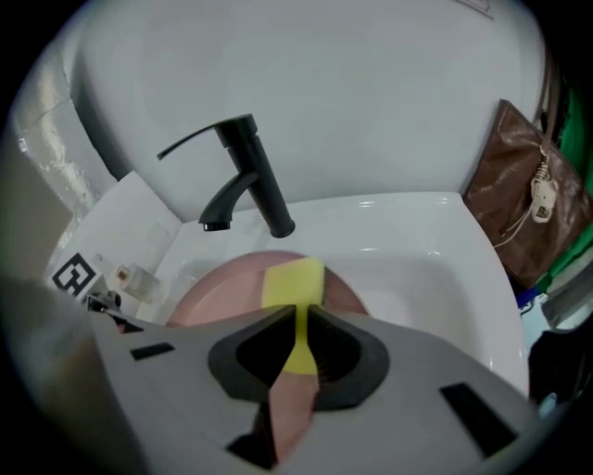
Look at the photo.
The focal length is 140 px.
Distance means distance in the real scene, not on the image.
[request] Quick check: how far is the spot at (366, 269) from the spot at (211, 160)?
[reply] 0.356 metres
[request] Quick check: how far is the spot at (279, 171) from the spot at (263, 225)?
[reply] 0.110 metres
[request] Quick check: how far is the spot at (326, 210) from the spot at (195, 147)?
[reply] 0.298 metres
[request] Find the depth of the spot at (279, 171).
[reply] 0.252 metres
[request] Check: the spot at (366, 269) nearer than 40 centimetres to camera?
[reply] yes
